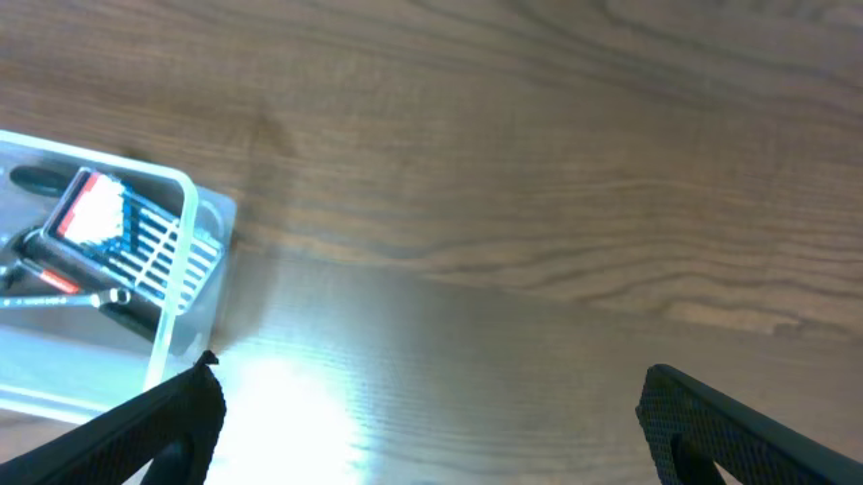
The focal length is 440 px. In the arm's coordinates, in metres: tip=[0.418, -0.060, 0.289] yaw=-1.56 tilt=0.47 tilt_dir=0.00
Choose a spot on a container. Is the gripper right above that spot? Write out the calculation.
Container: at (85, 354)
Where the gripper would land: (427, 294)
Error right in the picture ≈ -0.313 m
Error up in the picture ≈ -0.059 m
Picture right, in the arm's axes = (cos(yaw), sin(yaw)) = (cos(-1.56), sin(-1.56)) = (0.011, -1.000)
Picture up, in the arm's axes = (-sin(yaw), cos(yaw)) = (1.000, 0.011)
Move = error right * picture right + error up * picture up = -0.313 * (0.011, -1.000) + (-0.059) * (1.000, 0.011) = (-0.062, 0.312) m
New position = tip + move = (0.418, -0.060) + (-0.062, 0.312) = (0.356, 0.252) m
Length of the move = sqrt((-0.062)^2 + 0.312^2) = 0.318 m
Lined up (within 0.02 m)? 0.318 >= 0.02, so no
